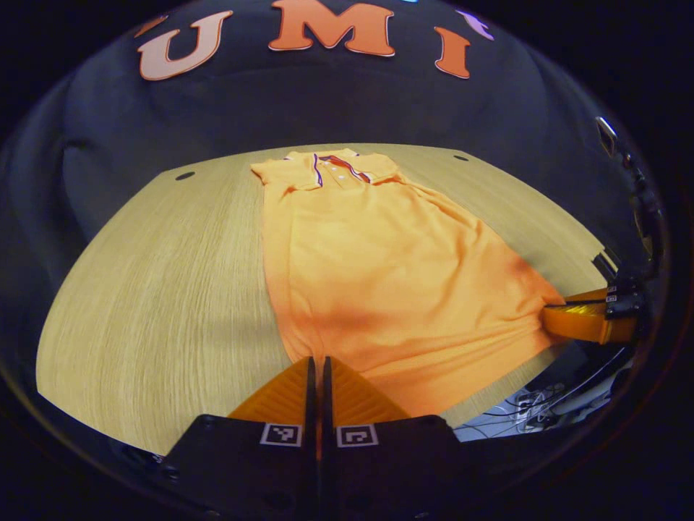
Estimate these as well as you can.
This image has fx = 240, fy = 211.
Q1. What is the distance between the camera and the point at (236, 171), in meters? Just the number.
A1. 0.47

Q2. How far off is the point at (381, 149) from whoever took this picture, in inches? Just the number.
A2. 25

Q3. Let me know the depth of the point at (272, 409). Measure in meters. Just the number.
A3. 0.08

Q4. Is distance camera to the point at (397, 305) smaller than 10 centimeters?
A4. No.

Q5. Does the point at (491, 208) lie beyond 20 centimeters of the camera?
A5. Yes.

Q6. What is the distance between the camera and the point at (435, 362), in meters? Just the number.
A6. 0.15

